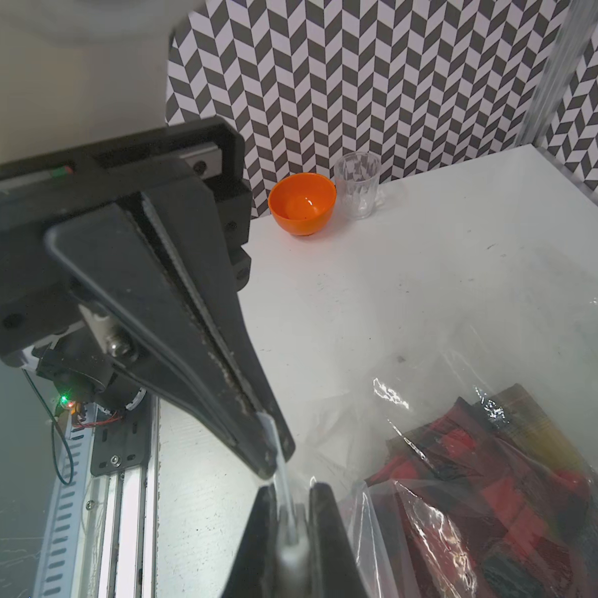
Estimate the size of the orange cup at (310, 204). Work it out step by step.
Real size ≈ 11.5 cm
Opposite edges: (268, 204), (334, 204)
Size in pixels = 334 - 268 = 66 px
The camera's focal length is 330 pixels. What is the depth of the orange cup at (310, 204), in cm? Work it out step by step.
Depth = focal length · real size / size in pixels = 330 · 11.5 / 66 = 57.5 cm
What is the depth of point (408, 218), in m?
0.577
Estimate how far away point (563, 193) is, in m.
0.565
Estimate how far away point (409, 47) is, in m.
0.491
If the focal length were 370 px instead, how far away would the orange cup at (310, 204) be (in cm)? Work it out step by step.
Depth = focal length · real size / size in pixels = 370 · 11.5 / 66 = 64.5 cm
